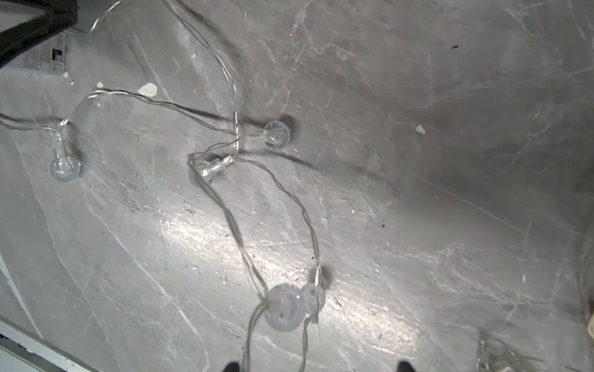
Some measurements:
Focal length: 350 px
The real-world distance between the spot at pixel column 306, row 242 and the spot at pixel column 487, row 138 is approximately 120 millimeters.
The camera is separated from the spot at pixel column 366, row 336 by 220 millimeters.
The camera's distance to the spot at pixel column 558, row 102 comes out to 189 millimeters.
Along the camera's viewing axis, the spot at pixel column 487, row 138 is 197 millimeters out.
Going straight from the spot at pixel column 558, row 102 to the spot at pixel column 366, row 336 covers 168 millimeters.
The spot at pixel column 306, row 242 appears at a camera distance of 222 millimeters.
The distance separating the spot at pixel column 403, row 209 and the spot at pixel column 141, row 267 is roughly 181 millimeters.
